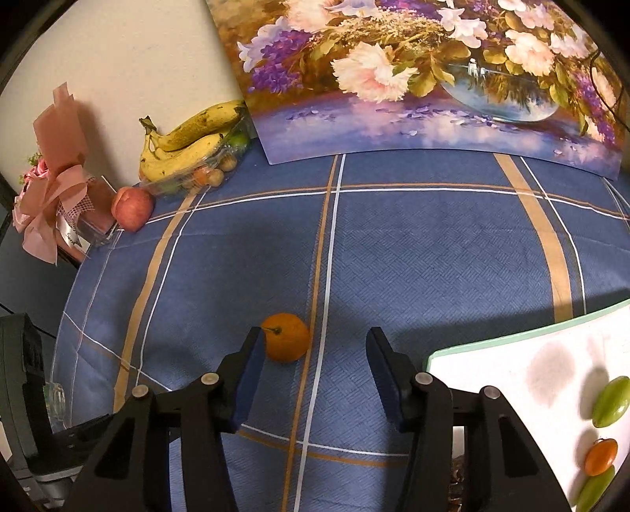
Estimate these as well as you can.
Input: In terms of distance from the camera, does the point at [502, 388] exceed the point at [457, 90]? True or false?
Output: False.
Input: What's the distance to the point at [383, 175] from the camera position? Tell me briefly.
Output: From the viewpoint of this photo, the point at [383, 175] is 22.8 centimetres away.
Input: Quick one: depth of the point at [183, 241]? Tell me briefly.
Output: The distance from the camera to the point at [183, 241] is 27.0 centimetres.
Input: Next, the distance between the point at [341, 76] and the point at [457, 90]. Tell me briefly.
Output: The distance separating the point at [341, 76] and the point at [457, 90] is roughly 12.6 centimetres.
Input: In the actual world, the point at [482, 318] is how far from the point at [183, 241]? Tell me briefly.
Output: Between the point at [482, 318] and the point at [183, 241], the distance is 32.0 centimetres.
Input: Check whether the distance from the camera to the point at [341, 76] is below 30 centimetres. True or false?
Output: True.
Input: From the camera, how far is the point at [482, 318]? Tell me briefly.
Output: The camera is separated from the point at [482, 318] by 13.8 centimetres.
